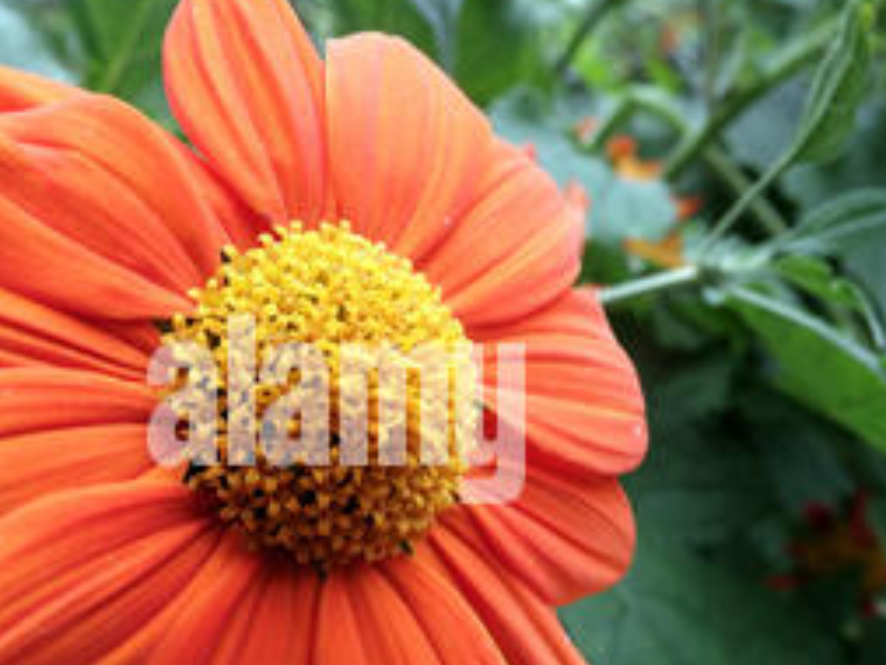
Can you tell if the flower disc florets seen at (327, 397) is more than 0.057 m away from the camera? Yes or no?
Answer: Yes.
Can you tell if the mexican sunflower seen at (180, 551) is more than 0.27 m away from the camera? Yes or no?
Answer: No.
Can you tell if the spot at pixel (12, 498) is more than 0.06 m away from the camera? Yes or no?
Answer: Yes.
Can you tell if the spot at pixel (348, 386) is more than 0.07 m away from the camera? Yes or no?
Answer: Yes.
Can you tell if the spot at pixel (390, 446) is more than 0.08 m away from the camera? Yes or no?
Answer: Yes.
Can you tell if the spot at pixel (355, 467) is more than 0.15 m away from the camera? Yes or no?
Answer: No.
